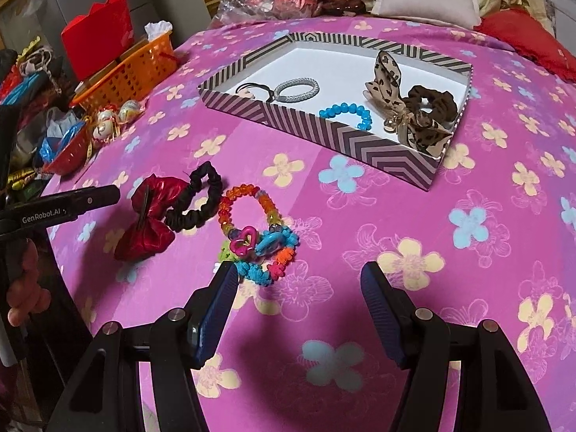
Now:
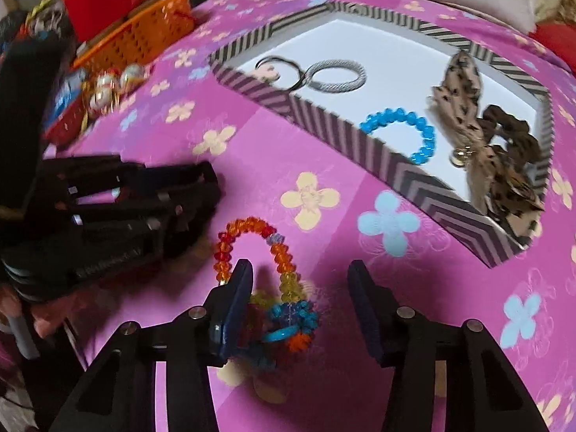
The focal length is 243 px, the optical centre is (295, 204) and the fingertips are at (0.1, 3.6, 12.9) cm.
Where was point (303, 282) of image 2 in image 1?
[284, 219]
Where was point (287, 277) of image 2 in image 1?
[271, 214]
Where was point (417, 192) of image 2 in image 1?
[355, 146]
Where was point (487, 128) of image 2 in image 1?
[411, 102]
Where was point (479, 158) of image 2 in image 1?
[403, 121]
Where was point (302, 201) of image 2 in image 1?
[278, 171]
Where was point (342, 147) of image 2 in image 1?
[303, 133]
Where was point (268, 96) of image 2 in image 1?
[248, 109]
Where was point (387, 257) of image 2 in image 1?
[342, 193]
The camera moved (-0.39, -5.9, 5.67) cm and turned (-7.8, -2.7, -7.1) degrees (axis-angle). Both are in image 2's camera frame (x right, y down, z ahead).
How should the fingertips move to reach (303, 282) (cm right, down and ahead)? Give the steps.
Same point in image 1: (284, 219)
Lens distortion: small
Corrected for the turn = (284, 219) rotated by (7.8, 2.7, 7.1) degrees = (296, 185)
Disparity in y = 185 - 282 = -97 px
Pixels from centre = 185 - 204 = -19 px
Depth = (focal length × move down - pixels from centre × move ahead) / disparity = (243 × (-5.9) - (-19) × 5.67) / (-97) = (-1433.7 - (-107.73)) / (-97) = -1325.97 / (-97) = 13.7 cm
Right of the camera = (x - centre x) × depth / focal length = (303 - 295) × 13.7 / 243 = 0.5 cm
Down from the camera = (y - centre y) × depth / focal length = (282 - 204) × 13.7 / 243 = 4.4 cm
From the fingertips = (right, down, depth) - fingertips = (0.5, 4.4, 13.7) - (0.1, 3.6, 12.9) = (0.4, 0.8, 0.8) cm
Would the fingertips close on that exact spot? maybe
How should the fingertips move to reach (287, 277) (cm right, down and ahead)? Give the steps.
Same point in image 1: (271, 214)
Lens distortion: small
Corrected for the turn = (271, 214) rotated by (7.8, 2.7, 7.1) degrees = (283, 179)
Disparity in y = 179 - 277 = -98 px
Pixels from centre = 179 - 204 = -25 px
Depth = (focal length × move down - pixels from centre × move ahead) / disparity = (243 × (-5.9) - (-25) × 5.67) / (-98) = (-1433.7 - (-141.75)) / (-98) = -1291.95 / (-98) = 13.2 cm
Right of the camera = (x - centre x) × depth / focal length = (287 - 295) × 13.2 / 243 = -0.4 cm
Down from the camera = (y - centre y) × depth / focal length = (277 - 204) × 13.2 / 243 = 4.0 cm
From the fingertips = (right, down, depth) - fingertips = (-0.4, 4.0, 13.2) - (0.1, 3.6, 12.9) = (-0.5, 0.4, 0.3) cm
Would the fingertips close on that exact spot? yes
